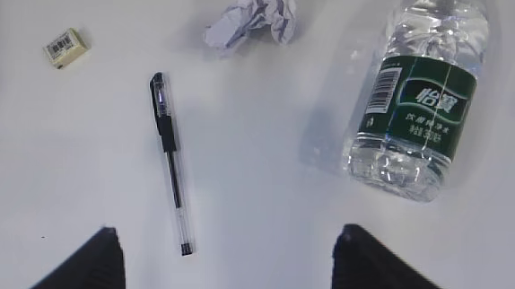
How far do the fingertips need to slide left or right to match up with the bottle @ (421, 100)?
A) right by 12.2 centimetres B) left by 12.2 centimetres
A
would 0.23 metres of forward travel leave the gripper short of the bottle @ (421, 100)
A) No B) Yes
A
